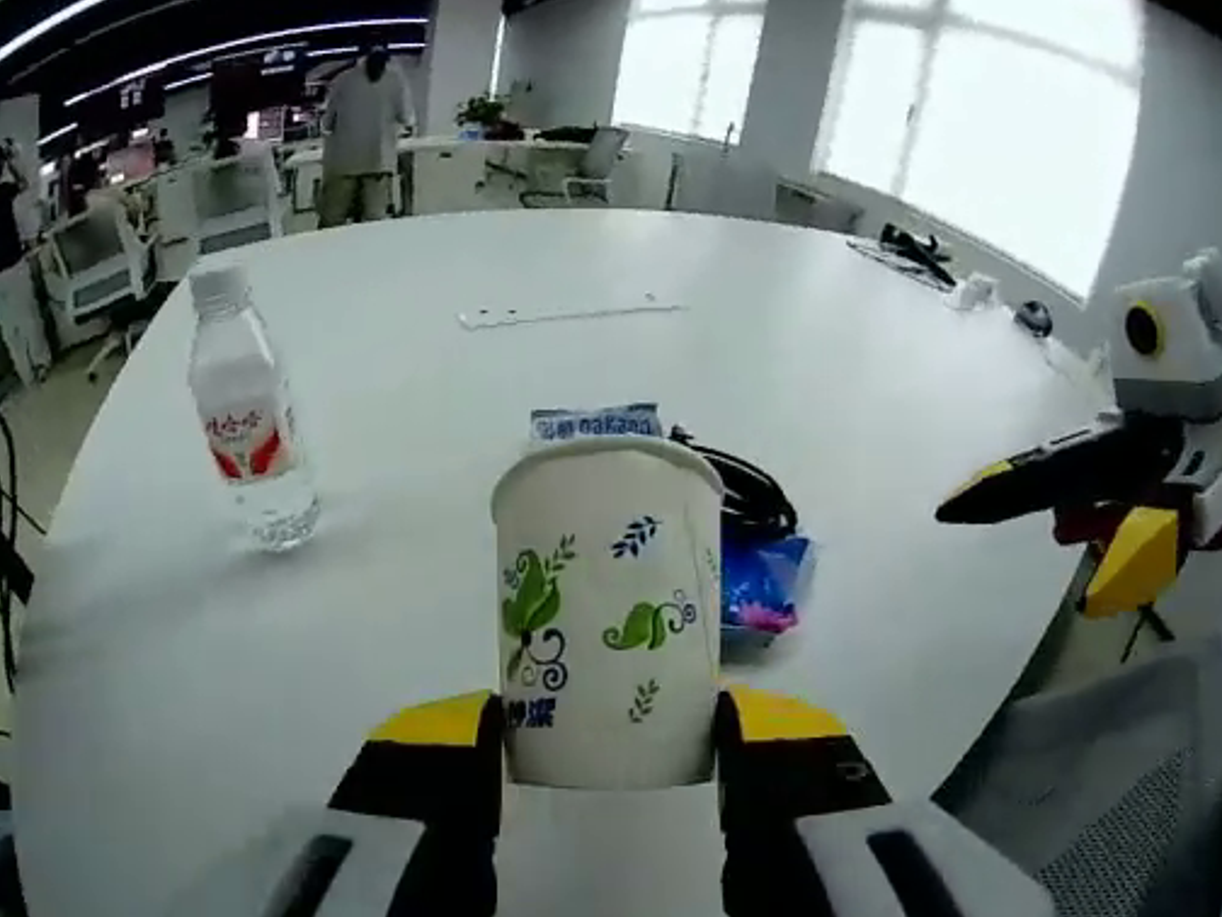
Moving the plastic bottle seen at 236,377 the least distance sideways to touch a side border, which border, left or right, would it touch?

Left.

Which way should a wrist camera swing, right or left, to re-center its view from the paper cup to the plastic bottle seen at 236,377?

Left.

If the plastic bottle seen at 236,377 and the blue flowered packet seen at 558,425 swapped places, would the plastic bottle seen at 236,377 look bigger to the camera afterward?

No.

Suppose a radar at the camera lens pinged once. Would the echo off the blue flowered packet seen at 558,425 arrive after the echo off the paper cup?

Yes.

